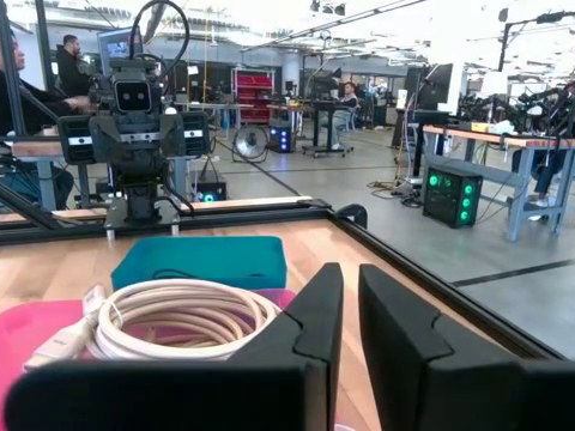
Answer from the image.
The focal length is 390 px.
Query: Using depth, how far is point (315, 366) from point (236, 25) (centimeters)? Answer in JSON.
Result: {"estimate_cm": 569}
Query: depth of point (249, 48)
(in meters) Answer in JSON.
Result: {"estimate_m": 5.26}
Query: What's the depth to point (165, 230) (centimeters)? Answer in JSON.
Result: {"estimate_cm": 73}
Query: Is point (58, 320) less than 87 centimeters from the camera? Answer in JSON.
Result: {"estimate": true}
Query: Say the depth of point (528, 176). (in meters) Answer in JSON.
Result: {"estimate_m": 3.00}
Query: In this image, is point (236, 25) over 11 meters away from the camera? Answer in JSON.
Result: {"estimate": false}
